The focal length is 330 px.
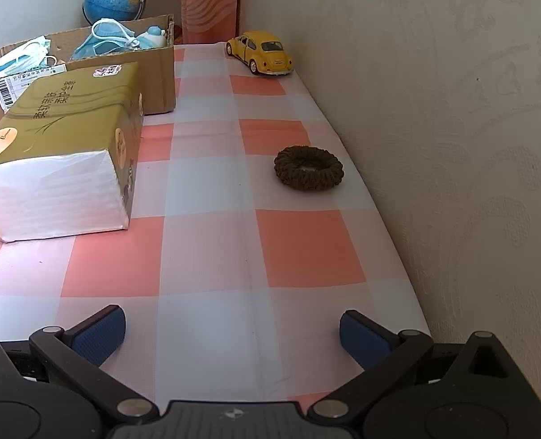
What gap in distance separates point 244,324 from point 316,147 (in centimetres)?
16.3

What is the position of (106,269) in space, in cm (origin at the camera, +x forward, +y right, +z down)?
(16.2, -8.7, 2.7)

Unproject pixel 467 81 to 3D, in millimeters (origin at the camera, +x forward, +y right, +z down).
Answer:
(134, 99, -68)

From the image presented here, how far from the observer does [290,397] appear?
0.127 meters

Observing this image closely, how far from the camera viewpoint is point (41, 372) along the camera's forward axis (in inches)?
2.73

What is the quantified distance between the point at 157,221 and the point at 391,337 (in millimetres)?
146

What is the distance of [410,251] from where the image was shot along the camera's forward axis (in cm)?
19.3

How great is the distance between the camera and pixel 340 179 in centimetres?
22.3

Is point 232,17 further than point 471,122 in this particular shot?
Yes

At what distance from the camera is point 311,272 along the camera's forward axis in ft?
0.577

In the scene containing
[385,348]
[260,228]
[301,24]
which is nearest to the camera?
[385,348]

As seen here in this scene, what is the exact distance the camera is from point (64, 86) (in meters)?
0.188

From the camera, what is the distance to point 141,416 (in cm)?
5.1

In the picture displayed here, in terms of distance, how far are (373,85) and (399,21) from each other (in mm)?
56

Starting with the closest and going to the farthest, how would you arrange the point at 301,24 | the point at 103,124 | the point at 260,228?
the point at 103,124 → the point at 260,228 → the point at 301,24

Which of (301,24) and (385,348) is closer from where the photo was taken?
(385,348)

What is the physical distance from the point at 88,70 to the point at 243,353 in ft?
0.742

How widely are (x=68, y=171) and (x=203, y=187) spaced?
0.090m

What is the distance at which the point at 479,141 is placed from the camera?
13.3cm

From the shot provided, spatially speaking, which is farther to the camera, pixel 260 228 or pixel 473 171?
pixel 260 228

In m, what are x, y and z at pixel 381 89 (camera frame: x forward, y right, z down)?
(0.214, 0.080, -0.091)

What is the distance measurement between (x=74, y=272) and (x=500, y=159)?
0.220 meters

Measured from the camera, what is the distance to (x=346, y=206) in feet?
0.714
